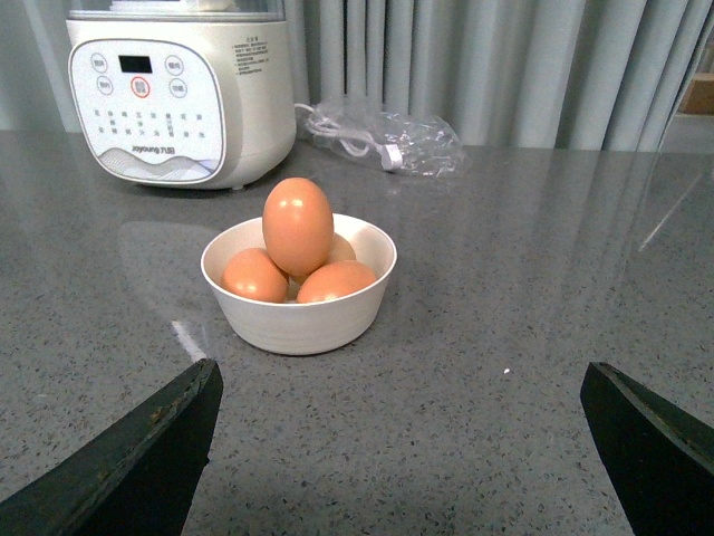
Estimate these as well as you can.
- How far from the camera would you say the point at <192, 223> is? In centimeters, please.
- 41.7 centimeters
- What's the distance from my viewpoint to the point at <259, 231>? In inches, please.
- 12.3 inches
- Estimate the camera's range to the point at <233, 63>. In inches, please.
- 16.1 inches
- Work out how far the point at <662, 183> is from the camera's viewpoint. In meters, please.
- 0.532 meters
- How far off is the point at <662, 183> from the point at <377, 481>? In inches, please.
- 21.0 inches
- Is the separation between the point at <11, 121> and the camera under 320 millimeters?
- No
